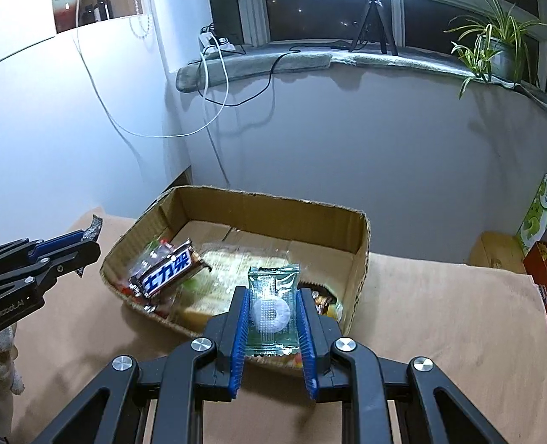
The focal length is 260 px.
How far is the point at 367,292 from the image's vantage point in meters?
0.258

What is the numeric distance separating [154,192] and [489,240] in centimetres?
101.6

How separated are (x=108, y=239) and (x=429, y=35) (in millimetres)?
1474

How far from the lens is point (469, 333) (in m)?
0.195

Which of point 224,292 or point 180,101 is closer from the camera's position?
point 224,292

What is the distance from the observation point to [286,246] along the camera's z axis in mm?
312

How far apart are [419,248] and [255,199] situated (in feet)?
2.140

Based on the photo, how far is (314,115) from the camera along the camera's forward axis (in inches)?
23.32

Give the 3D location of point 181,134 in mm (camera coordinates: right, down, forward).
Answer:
(-286, -276, 747)

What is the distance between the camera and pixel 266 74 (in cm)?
55.7

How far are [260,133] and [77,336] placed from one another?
621 mm

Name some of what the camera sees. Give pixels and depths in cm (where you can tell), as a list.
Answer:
- potted plant (495, 53)
- clear green packet (273, 300)
- cardboard box (268, 212): 30.8 cm
- tan tablecloth (457, 321): 21.0 cm

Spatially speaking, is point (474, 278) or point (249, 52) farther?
point (249, 52)

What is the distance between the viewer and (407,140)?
1.793 feet

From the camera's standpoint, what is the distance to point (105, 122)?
0.472 m

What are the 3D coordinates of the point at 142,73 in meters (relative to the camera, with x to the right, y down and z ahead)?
(-0.340, -0.394, 0.535)

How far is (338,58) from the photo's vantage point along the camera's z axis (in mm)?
473

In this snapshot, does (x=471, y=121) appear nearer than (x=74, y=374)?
No
